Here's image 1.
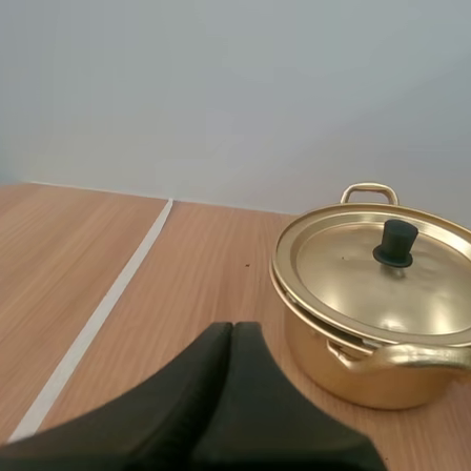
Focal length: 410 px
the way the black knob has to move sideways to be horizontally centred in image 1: left.
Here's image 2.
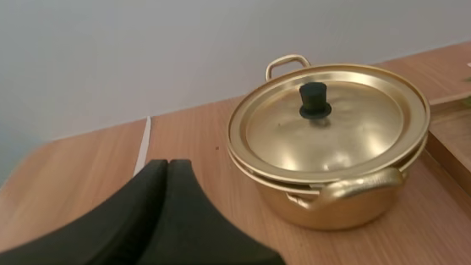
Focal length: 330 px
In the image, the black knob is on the right.
